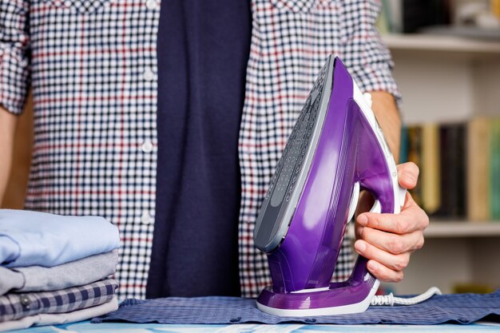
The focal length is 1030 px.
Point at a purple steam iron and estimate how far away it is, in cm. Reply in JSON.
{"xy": [325, 200], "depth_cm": 109.4}
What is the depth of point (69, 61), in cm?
142.8
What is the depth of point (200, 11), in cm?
142.8
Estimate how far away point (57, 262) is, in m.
1.022
